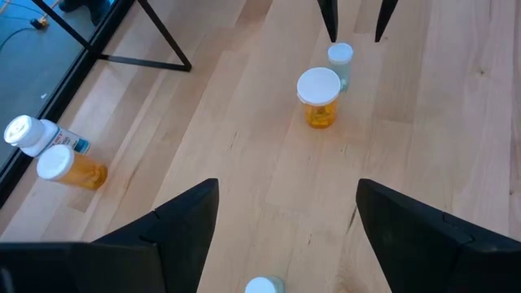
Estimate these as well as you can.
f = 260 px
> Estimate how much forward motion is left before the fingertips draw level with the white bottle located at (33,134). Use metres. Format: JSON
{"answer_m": 0.218}
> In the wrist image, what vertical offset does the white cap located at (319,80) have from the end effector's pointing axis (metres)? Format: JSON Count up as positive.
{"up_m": 0.028}
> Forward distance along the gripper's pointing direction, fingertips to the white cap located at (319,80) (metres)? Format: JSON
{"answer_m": 0.191}
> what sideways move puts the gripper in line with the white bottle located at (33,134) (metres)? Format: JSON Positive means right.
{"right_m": -0.300}
